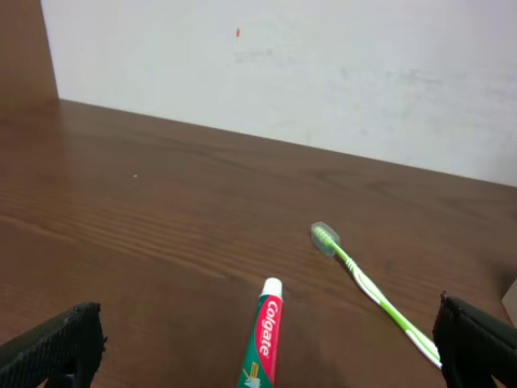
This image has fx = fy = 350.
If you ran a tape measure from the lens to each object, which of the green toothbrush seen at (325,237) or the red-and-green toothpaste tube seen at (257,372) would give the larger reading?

The green toothbrush

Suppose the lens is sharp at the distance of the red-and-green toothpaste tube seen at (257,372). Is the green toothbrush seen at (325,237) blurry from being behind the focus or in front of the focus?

Behind the focus

